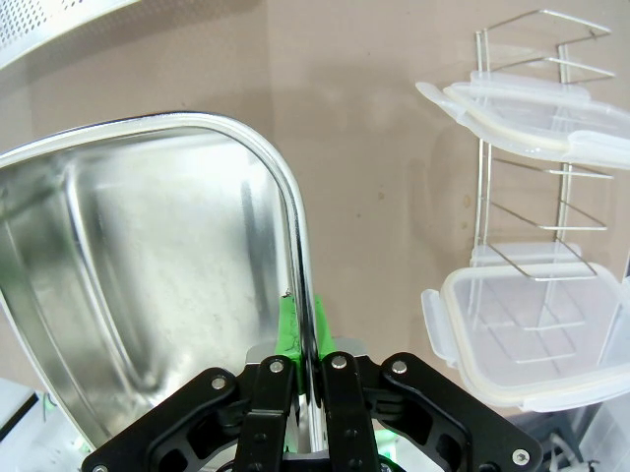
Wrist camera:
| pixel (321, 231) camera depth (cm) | 32 |
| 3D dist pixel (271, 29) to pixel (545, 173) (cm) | 28 |
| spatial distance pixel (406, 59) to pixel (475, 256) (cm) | 19 |
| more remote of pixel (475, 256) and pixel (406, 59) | pixel (475, 256) |
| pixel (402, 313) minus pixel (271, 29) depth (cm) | 8 |
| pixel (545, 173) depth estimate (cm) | 28 |
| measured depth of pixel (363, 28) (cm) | 26 |
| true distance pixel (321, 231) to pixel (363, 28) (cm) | 18 |
